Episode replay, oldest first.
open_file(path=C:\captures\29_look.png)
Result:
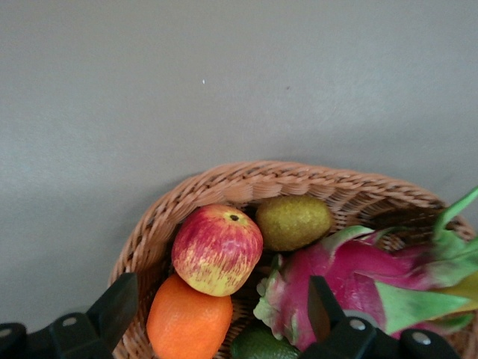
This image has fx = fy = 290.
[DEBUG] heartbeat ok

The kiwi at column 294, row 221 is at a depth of 23.9 cm.
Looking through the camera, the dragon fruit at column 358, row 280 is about 21.0 cm away.
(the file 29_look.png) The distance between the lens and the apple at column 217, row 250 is 21.2 cm.
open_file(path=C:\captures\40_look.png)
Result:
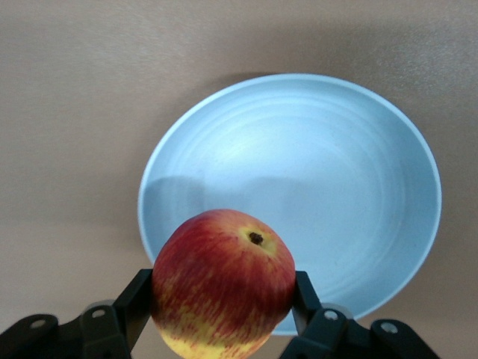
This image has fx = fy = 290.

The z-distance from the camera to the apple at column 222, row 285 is 12.0 cm.
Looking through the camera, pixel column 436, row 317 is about 25.4 cm away.
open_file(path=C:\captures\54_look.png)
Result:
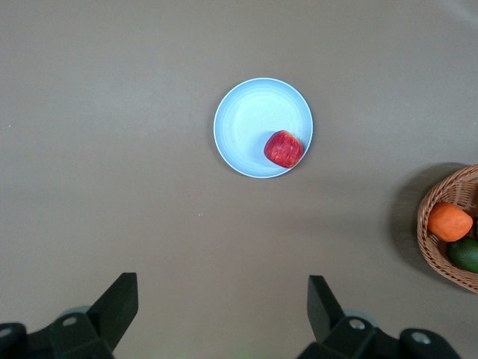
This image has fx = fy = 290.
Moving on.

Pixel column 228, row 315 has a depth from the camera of 67.0 cm.
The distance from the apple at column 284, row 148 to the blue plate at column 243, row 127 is 10.1 cm.
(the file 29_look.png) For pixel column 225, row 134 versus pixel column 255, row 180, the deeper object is pixel column 225, row 134.
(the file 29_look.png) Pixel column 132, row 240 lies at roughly 22.3 cm from the camera.
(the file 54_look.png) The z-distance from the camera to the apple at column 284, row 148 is 55.8 cm.
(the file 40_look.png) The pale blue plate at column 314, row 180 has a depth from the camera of 19.9 cm.
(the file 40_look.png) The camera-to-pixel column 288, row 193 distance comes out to 20.4 cm.
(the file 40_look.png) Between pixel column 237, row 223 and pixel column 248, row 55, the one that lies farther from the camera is pixel column 248, row 55.
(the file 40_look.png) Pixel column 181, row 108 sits 19.0 cm from the camera.
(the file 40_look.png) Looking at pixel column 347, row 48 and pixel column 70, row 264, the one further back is pixel column 70, row 264.
